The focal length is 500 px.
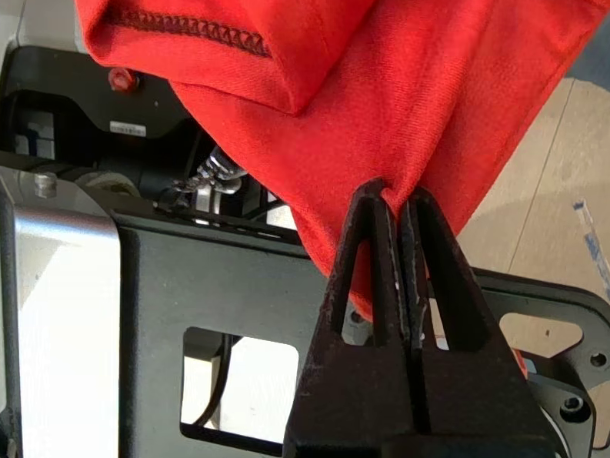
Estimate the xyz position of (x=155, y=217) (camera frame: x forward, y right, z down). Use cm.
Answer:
(22.5, -6.6, -0.5)

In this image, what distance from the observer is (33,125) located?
0.599 metres

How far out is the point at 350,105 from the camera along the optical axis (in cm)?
14.9

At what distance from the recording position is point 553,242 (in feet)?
2.426

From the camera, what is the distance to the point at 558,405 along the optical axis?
0.660 ft

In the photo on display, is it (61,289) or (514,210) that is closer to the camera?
(61,289)

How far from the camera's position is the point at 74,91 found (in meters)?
0.546

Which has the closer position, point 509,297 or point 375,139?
point 375,139

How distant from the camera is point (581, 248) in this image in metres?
0.731

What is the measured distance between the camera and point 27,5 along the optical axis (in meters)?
0.522

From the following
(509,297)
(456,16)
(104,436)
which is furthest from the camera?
(104,436)

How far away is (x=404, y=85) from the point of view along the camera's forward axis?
14.4 cm

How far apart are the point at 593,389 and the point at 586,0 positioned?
16.2cm

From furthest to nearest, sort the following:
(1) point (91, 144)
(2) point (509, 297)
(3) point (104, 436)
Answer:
(1) point (91, 144) > (3) point (104, 436) > (2) point (509, 297)

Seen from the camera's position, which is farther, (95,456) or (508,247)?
(508,247)

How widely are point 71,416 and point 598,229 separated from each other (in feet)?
2.385

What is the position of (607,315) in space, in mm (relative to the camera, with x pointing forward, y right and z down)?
(195, 125, 36)

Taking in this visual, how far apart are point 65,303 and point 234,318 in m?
0.080

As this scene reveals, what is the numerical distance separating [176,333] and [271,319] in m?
0.047

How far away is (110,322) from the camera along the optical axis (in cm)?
23.6

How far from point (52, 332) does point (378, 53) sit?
0.201m

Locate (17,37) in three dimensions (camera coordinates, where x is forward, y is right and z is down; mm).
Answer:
(535, -300, -201)

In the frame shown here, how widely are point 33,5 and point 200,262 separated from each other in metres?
0.452
